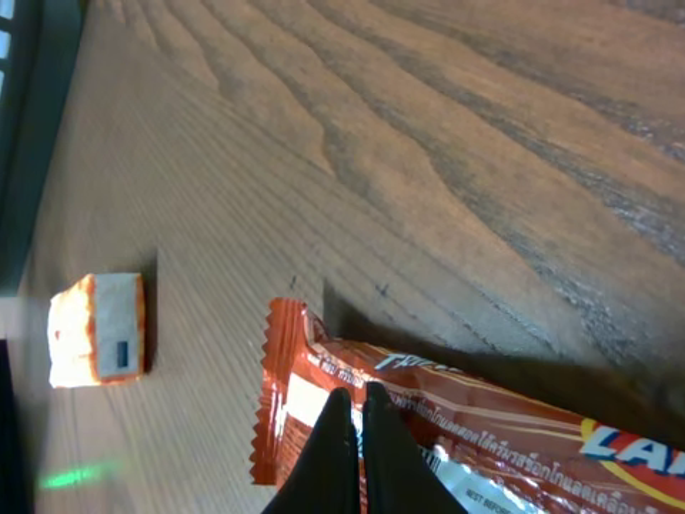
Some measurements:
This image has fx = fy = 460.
How far from the camera would you say the spot at x=672, y=427 is?
Roughly 73 mm.
The spot at x=17, y=62: less than 580 mm from camera?
yes
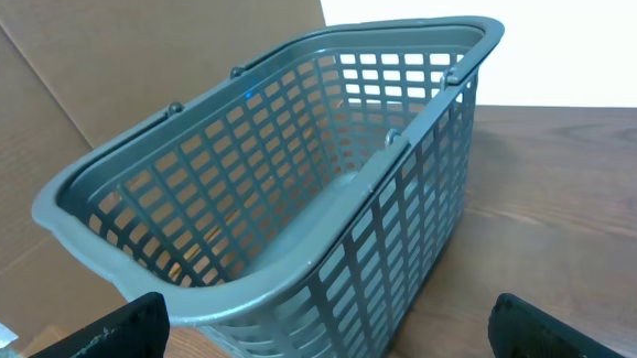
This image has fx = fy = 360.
How far from the camera would you say the spot at x=388, y=313 is?
Roughly 349 mm.
The spot at x=267, y=161: less than 400 mm from camera?
no
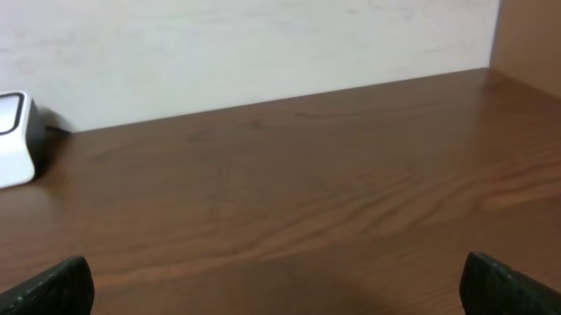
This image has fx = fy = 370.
How far from the camera would you say the spot at x=364, y=122 is?
Roughly 536 mm.
The spot at x=226, y=129: less than 400 mm from camera?
no
